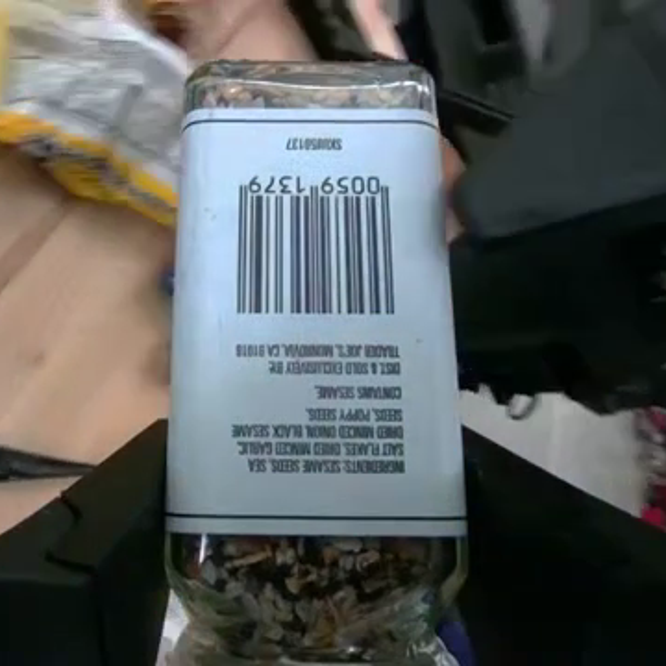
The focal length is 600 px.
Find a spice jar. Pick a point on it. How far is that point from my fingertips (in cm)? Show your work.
Where the fingertips would meet: at (306, 444), depth ≈ 11.0 cm
Spice jar: at (317, 526), depth ≈ 7.8 cm
Forward = object depth − fingertip depth = 7.8 − 11.0 = -3.2 cm
Right of the fingertips ≈ -0.1 cm
Down from the fingertips ≈ 0.5 cm
Total distance = √(forward² + right² + down²) = √((-3.2)² + (-0.1)² + 0.5²) = 3.2 cm
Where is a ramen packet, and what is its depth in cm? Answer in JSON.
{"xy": [74, 76], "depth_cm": 27.7}
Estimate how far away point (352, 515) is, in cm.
7.8
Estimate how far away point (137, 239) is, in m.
0.356
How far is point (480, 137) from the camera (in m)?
0.547
